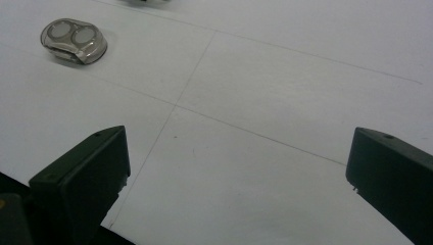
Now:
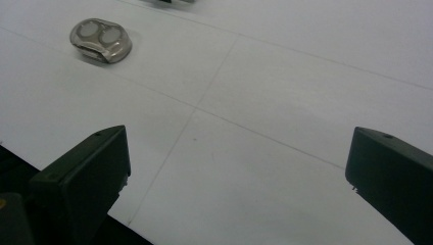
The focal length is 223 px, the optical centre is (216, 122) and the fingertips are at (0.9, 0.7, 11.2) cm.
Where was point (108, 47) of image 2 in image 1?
[82, 48]
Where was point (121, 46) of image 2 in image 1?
[95, 46]
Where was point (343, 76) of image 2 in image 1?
[318, 67]
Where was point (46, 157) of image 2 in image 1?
[20, 164]
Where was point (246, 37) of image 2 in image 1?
[223, 33]
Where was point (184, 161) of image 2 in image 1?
[165, 159]
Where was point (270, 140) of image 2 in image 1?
[250, 134]
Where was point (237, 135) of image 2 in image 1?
[218, 130]
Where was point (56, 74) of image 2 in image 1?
[27, 77]
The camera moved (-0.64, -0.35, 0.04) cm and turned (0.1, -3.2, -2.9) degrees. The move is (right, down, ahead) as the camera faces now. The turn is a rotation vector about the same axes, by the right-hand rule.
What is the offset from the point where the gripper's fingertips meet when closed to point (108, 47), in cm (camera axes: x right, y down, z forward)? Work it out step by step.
Same point in image 1: (82, 48)
Lens distortion: small
Corrected for the turn = (82, 48) rotated by (-0.1, 3.2, 2.9) degrees = (102, 45)
Disparity in x = 102 - 108 = -6 px, too small to triangulate
Depth by eye ≈ 22.0 cm
Right of the camera = (x - centre x) * depth / focal length = (108 - 216) * 22.0 / 223 = -10.7 cm
Down from the camera = (y - centre y) * depth / focal length = (47 - 122) * 22.0 / 223 = -7.4 cm
Offset = (right, down, depth) - fingertips = (-10.7, -7.4, 22.0) - (0.9, 0.7, 11.2) = (-11.6, -8.1, 10.8) cm
Would the fingertips close on that exact spot? no
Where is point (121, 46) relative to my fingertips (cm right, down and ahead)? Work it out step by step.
Same point in image 1: (95, 46)
Lens distortion: small
Corrected for the turn = (95, 46) rotated by (-0.1, 3.2, 2.9) degrees = (115, 43)
Disparity in x = 115 - 121 = -6 px, too small to triangulate
Depth by eye ≈ 22.3 cm
Right of the camera = (x - centre x) * depth / focal length = (121 - 216) * 22.3 / 223 = -9.5 cm
Down from the camera = (y - centre y) * depth / focal length = (46 - 122) * 22.3 / 223 = -7.6 cm
Offset = (right, down, depth) - fingertips = (-9.5, -7.6, 22.3) - (0.9, 0.7, 11.2) = (-10.4, -8.3, 11.1) cm
Would the fingertips close on that exact spot? no
